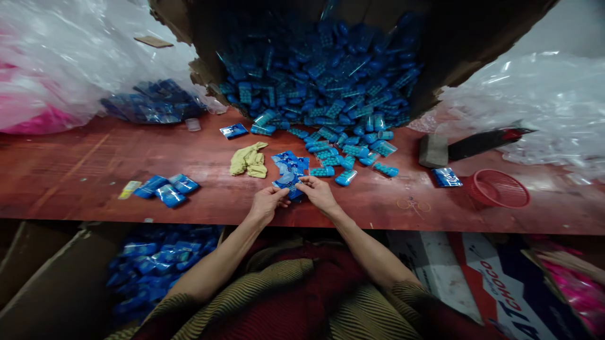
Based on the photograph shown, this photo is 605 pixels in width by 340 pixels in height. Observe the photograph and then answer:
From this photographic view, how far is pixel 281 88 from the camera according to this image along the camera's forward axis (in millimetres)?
447

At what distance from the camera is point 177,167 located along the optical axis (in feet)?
1.340

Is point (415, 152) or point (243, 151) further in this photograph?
point (415, 152)

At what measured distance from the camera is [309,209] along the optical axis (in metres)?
0.366

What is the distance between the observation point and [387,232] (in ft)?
3.204

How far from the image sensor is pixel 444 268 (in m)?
0.677

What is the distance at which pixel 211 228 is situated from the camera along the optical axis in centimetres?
49.4

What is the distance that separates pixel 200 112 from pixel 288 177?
431mm

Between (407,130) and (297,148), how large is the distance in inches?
16.29

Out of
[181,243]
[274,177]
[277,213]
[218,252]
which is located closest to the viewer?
[218,252]

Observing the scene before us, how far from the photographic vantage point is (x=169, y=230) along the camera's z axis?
49.1 centimetres

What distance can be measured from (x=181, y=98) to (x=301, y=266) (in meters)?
0.647

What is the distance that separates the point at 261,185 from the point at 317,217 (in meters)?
0.175

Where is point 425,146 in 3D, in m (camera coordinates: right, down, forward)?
(0.407, -0.101, 0.478)

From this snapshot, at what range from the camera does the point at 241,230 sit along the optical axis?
268 millimetres

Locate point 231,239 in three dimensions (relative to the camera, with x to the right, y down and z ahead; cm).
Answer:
(-11.7, 16.0, 26.1)

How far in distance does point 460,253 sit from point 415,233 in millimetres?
194

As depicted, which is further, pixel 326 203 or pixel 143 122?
pixel 143 122

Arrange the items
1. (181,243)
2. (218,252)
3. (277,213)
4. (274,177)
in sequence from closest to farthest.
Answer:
1. (218,252)
2. (277,213)
3. (274,177)
4. (181,243)

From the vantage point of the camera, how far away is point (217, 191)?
37.8cm

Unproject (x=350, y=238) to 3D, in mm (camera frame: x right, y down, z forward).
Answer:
(101, 171, 285)

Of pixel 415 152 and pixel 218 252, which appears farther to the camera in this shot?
pixel 415 152

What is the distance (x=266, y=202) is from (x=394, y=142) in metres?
0.485
